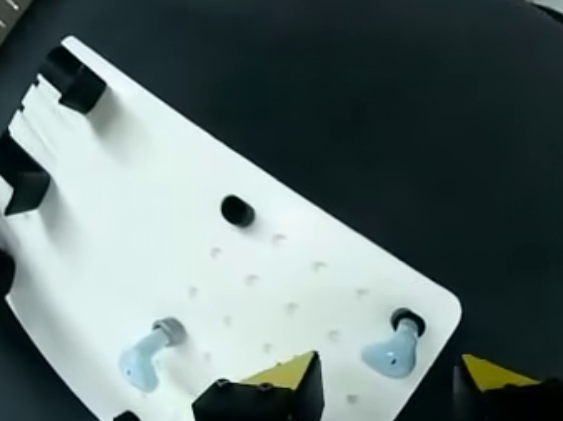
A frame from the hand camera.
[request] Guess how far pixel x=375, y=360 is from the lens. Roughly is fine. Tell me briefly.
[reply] The camera is separated from pixel x=375, y=360 by 100 mm.
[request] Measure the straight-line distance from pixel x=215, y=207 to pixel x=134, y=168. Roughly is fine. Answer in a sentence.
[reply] The segment joining pixel x=215, y=207 and pixel x=134, y=168 has a length of 51 mm.
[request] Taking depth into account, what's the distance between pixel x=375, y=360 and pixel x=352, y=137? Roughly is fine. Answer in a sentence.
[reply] Measured point to point, pixel x=375, y=360 and pixel x=352, y=137 are 95 mm apart.
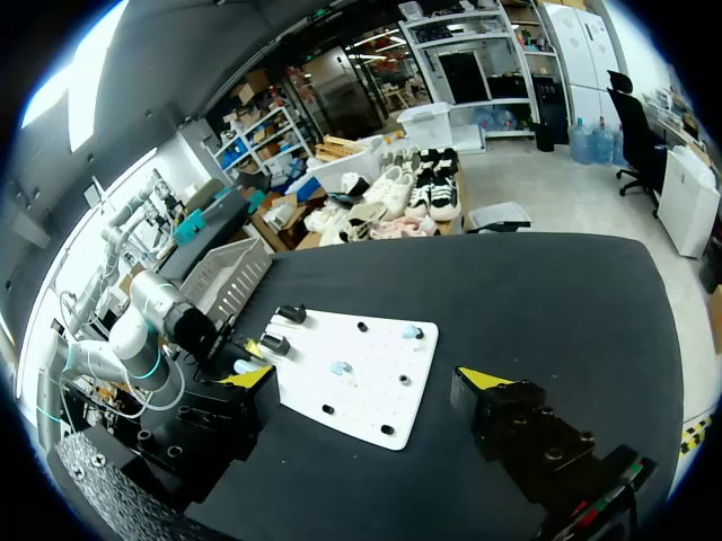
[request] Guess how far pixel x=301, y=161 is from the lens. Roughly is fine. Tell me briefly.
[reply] The camera is separated from pixel x=301, y=161 by 3248 mm.
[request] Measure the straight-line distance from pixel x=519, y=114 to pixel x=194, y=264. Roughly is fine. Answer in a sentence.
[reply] The segment joining pixel x=519, y=114 and pixel x=194, y=264 has a length of 3438 mm.
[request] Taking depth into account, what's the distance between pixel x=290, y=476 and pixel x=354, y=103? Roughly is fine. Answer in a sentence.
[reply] Measured point to point, pixel x=290, y=476 and pixel x=354, y=103 are 4520 mm apart.
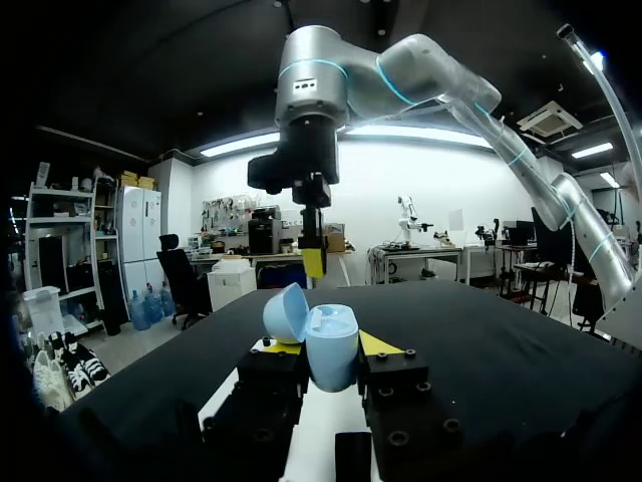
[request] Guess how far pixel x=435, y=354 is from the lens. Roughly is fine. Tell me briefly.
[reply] The camera is separated from pixel x=435, y=354 by 235 mm.
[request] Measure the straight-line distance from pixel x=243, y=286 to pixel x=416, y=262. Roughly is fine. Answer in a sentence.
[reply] The segment joining pixel x=243, y=286 and pixel x=416, y=262 has a length of 2428 mm.
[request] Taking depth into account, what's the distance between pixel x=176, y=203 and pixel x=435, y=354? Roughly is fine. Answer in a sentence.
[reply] Measured point to point, pixel x=176, y=203 and pixel x=435, y=354 are 4008 mm apart.
